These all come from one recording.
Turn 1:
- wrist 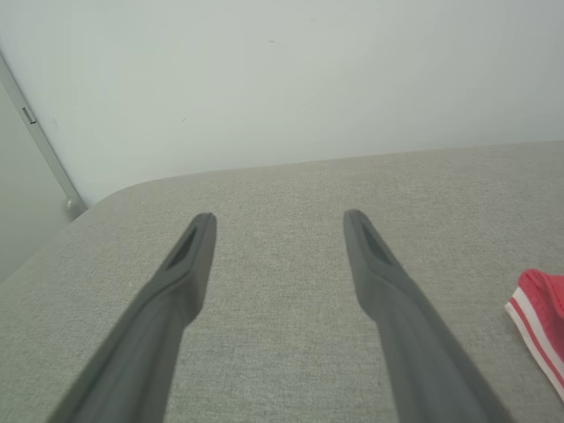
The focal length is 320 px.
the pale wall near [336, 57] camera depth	555 mm
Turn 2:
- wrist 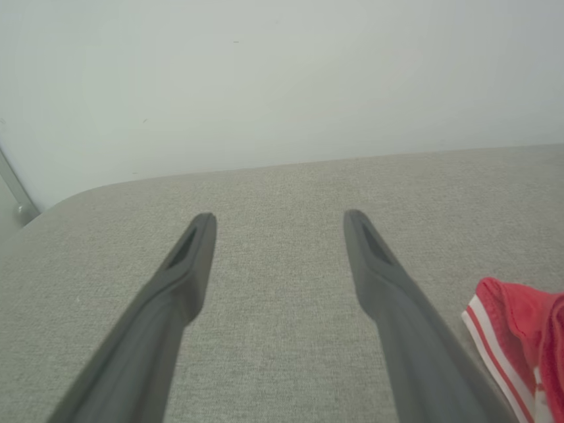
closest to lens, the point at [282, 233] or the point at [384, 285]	the point at [384, 285]
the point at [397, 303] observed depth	71 mm
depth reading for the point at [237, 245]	309 mm
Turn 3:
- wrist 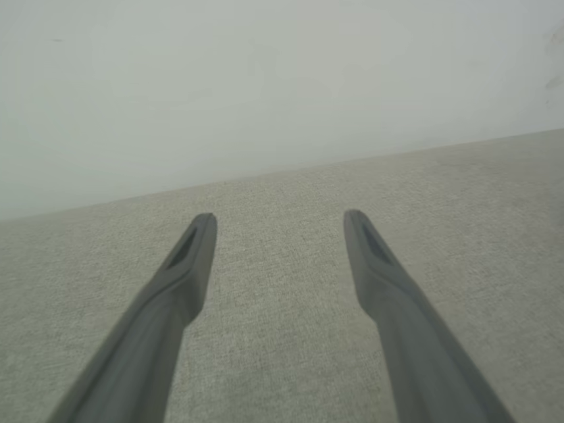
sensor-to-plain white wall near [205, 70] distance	467 mm
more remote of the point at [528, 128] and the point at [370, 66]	the point at [528, 128]
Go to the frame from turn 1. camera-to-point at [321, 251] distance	288 mm
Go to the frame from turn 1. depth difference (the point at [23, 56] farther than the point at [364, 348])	443 mm
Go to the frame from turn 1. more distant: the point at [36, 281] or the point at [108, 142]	the point at [108, 142]
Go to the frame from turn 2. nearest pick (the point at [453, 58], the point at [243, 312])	the point at [243, 312]
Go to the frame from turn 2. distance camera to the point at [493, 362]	179 mm
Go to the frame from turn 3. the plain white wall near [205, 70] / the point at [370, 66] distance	264 mm
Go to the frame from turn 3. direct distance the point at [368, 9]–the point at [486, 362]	493 mm
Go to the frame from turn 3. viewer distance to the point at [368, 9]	466 mm
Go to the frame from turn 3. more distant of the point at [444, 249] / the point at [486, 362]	the point at [444, 249]
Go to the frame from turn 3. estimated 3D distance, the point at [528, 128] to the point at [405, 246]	615 mm
